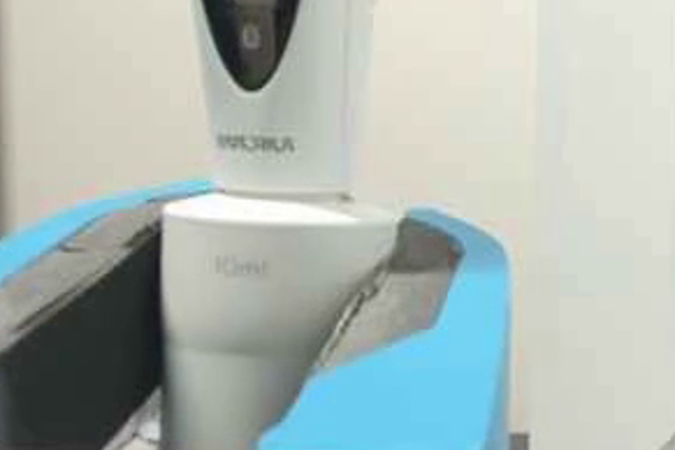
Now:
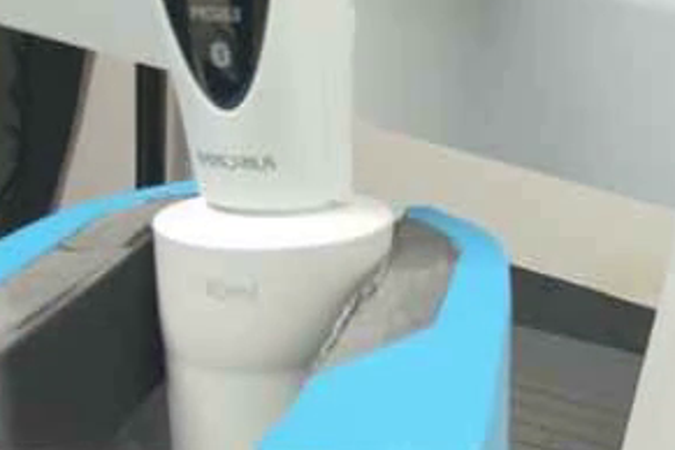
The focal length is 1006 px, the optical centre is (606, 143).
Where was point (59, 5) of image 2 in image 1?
out of view
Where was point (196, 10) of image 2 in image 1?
moved
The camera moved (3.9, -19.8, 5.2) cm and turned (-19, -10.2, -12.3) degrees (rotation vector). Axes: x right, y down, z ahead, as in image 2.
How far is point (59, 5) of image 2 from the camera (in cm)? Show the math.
Same point in image 1: out of view, so can't triangulate
Depth by eye ≈ 22.7 cm
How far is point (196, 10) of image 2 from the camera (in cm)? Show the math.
Same point in image 1: it moved, so can't triangulate
Depth by eye ≈ 10.7 cm
